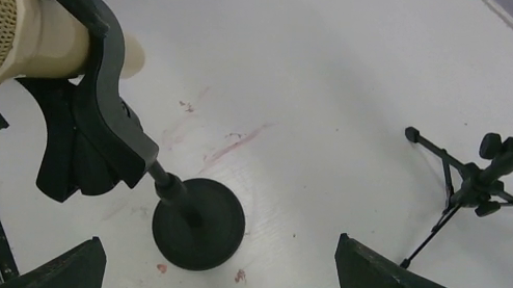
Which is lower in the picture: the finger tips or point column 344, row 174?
the finger tips
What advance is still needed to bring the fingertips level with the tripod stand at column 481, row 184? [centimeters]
~17.0 cm
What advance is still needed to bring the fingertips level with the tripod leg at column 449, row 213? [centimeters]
~18.7 cm
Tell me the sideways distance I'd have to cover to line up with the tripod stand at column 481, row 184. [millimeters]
right: 238 mm
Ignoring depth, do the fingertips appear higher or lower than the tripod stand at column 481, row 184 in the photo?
lower
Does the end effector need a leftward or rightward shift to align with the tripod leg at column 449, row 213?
right
